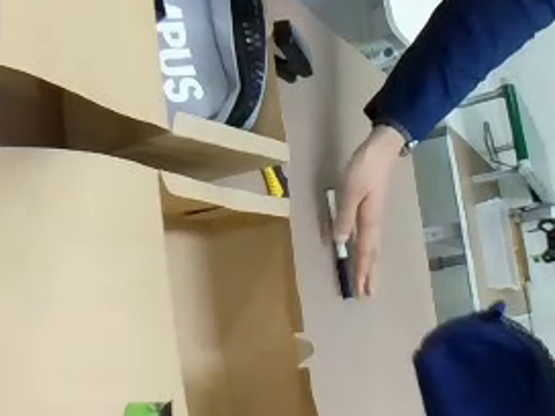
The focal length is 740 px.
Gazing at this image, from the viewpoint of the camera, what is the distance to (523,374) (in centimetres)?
49.6

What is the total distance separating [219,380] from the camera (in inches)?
24.15

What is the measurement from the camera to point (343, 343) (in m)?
0.87

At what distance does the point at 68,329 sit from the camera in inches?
13.99

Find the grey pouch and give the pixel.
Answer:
[180,3]

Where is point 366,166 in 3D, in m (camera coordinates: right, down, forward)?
(0.106, -0.050, 0.881)

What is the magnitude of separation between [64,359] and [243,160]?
258mm

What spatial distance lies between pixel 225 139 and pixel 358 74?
629mm

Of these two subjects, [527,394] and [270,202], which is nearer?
[527,394]

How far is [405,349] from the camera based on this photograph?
3.473ft

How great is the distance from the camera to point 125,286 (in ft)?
1.30

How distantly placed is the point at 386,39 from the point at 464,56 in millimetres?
796

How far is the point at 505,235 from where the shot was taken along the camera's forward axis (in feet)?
8.18

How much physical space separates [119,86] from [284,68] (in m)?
0.46

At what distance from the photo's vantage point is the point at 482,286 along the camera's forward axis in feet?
7.30

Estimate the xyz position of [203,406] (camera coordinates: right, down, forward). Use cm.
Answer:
(-6.2, 16.0, 58.3)

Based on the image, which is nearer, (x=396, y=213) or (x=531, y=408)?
(x=531, y=408)

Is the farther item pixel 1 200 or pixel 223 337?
pixel 223 337
